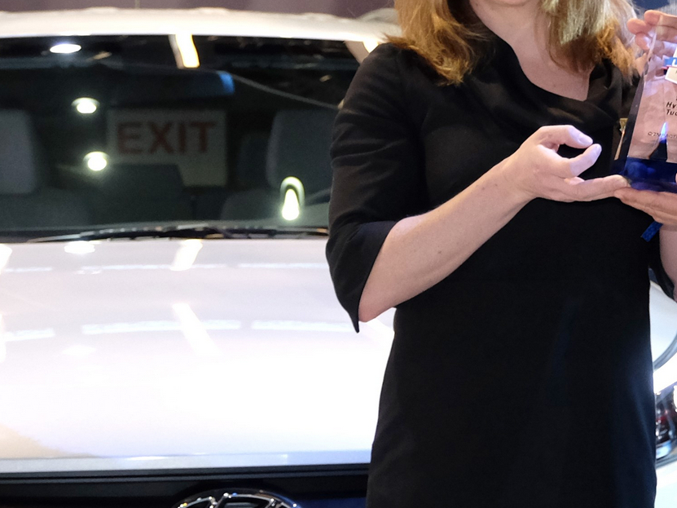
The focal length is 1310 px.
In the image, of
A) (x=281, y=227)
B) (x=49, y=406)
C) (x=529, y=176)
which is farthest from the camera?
(x=281, y=227)

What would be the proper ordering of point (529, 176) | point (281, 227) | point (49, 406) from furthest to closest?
point (281, 227), point (49, 406), point (529, 176)

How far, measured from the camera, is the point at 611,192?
1.38 metres

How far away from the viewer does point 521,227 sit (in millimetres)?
1519

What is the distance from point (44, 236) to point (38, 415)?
32.5 inches

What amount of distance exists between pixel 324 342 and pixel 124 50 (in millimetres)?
1172

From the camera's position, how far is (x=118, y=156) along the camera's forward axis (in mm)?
2680

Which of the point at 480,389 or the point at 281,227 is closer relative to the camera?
the point at 480,389

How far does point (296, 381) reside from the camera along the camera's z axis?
176cm

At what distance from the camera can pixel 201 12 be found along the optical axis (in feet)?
10.1

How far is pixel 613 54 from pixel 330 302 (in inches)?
24.2

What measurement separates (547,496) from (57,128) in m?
1.52

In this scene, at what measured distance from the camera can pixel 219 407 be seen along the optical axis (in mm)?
1700

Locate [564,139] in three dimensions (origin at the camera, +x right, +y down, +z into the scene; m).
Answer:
(0.23, -0.12, 1.36)

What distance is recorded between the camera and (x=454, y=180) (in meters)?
1.55

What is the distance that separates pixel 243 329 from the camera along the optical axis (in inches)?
73.8

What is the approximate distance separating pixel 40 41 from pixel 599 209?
5.26 ft

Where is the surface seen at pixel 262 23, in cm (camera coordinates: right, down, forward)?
(-17, -53, 298)

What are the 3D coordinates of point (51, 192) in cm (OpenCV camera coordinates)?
(-57, -12, 261)

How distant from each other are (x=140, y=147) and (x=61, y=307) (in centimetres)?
79

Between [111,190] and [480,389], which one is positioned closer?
[480,389]

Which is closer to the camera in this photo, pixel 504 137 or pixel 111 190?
pixel 504 137

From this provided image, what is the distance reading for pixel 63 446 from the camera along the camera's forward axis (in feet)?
5.44
